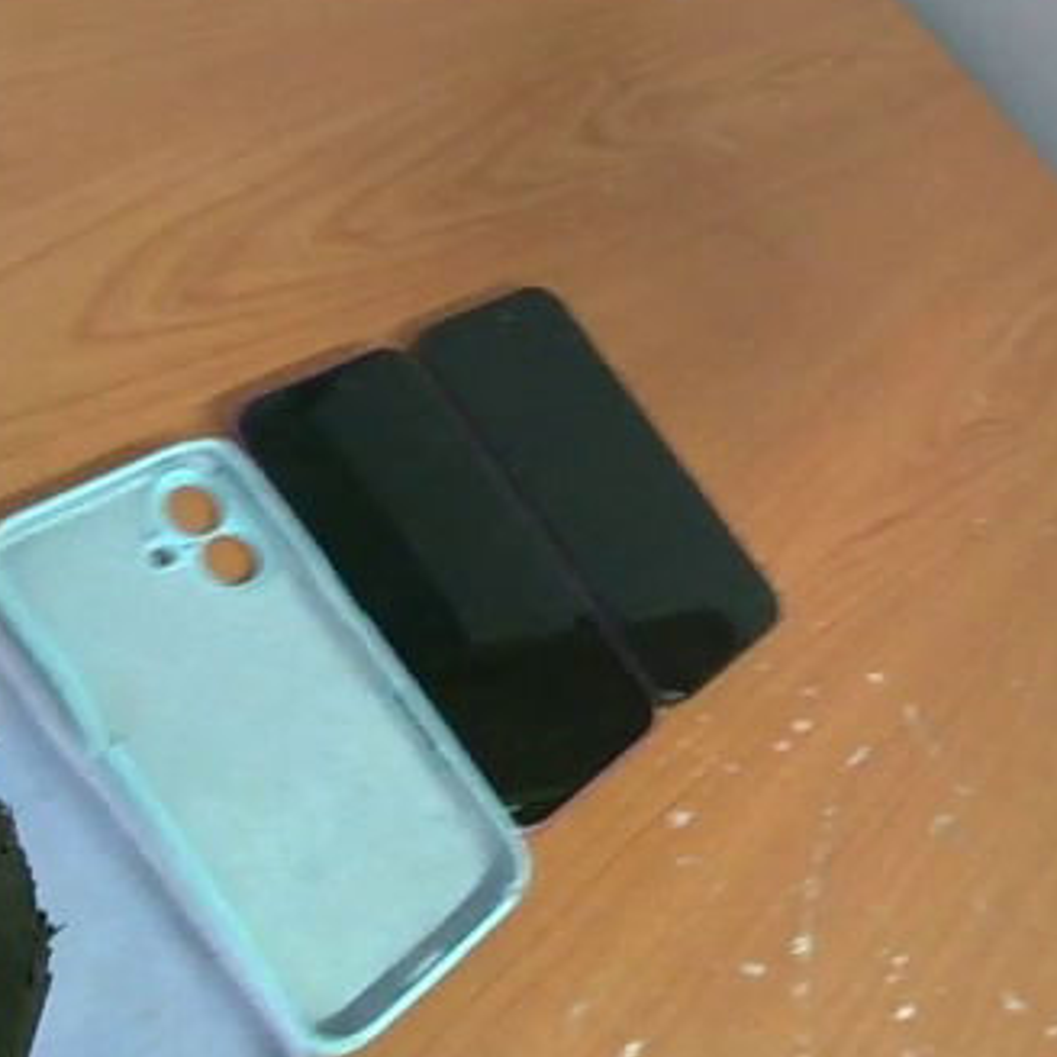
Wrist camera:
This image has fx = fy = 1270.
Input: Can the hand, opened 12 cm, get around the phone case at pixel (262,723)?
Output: Yes.
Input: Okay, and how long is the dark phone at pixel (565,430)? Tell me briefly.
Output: Estimated 14.6 cm.
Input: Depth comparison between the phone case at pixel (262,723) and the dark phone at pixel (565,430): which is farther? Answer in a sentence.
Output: The dark phone is further.
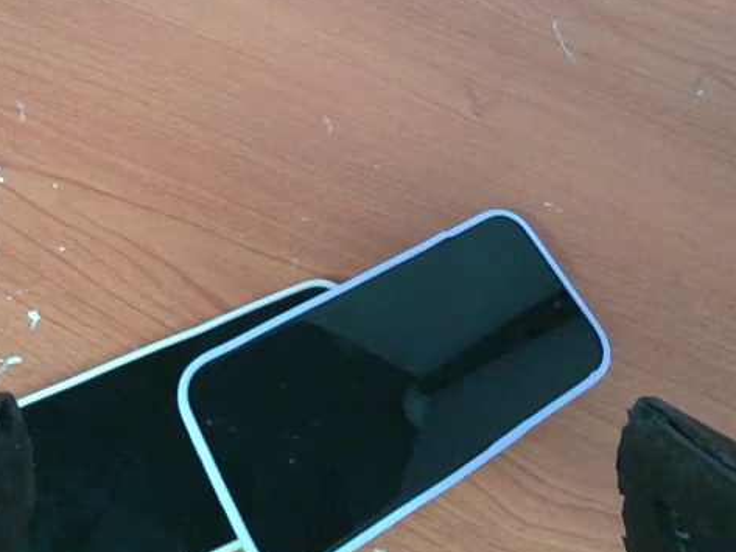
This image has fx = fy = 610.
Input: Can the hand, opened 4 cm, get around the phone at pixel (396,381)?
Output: No.
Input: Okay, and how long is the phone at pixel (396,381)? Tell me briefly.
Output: Estimated 14.9 cm.
